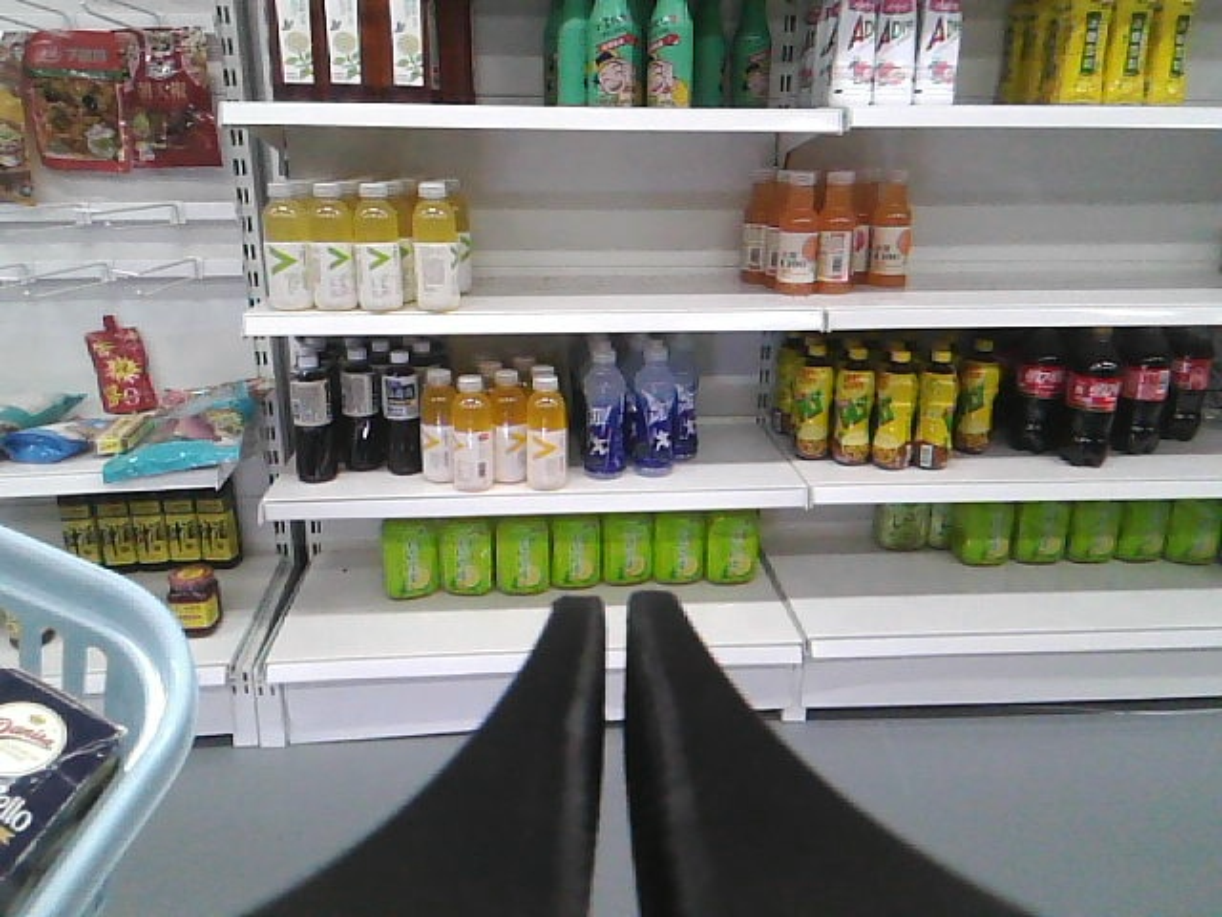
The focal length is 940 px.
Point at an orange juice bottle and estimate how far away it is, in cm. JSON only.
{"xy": [892, 214], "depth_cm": 160.5}
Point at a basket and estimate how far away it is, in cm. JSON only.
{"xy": [100, 612], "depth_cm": 31.4}
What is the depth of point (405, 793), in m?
1.474
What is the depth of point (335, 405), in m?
1.591
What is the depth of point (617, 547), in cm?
168.9
